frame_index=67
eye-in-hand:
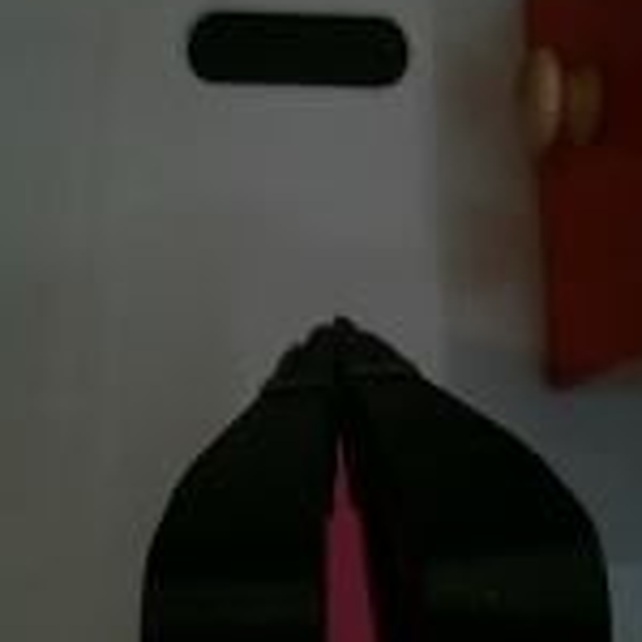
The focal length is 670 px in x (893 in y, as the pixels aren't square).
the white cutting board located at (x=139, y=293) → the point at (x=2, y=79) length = 8.8 cm
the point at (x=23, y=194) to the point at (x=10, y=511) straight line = 8.9 cm
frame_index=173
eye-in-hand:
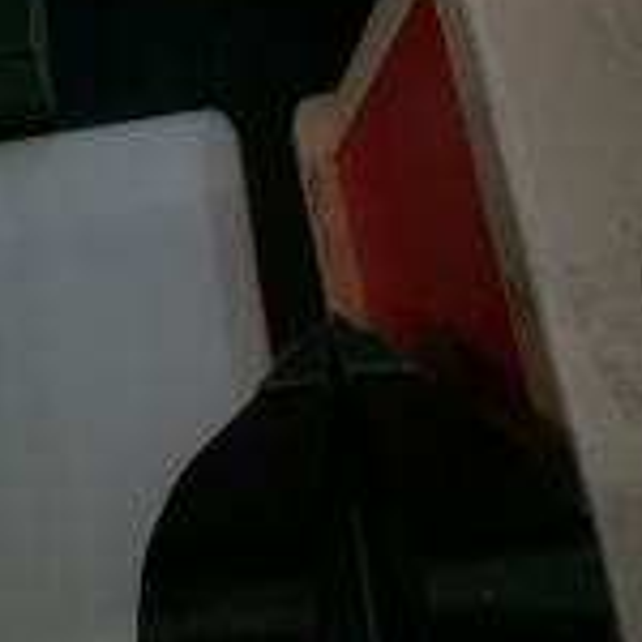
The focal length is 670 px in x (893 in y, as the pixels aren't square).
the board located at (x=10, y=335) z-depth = 19.1 cm
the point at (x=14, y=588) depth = 18.4 cm
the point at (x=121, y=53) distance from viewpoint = 21.1 cm
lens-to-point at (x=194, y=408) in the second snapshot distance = 20.0 cm
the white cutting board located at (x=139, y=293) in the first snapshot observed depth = 25.1 cm
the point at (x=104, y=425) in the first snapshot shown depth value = 24.0 cm
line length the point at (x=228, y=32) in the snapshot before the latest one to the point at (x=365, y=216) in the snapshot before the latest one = 8.1 cm
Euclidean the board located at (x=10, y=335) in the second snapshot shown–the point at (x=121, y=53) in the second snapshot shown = 7.5 cm
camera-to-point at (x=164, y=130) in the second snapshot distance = 20.9 cm
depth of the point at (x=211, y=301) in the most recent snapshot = 20.6 cm
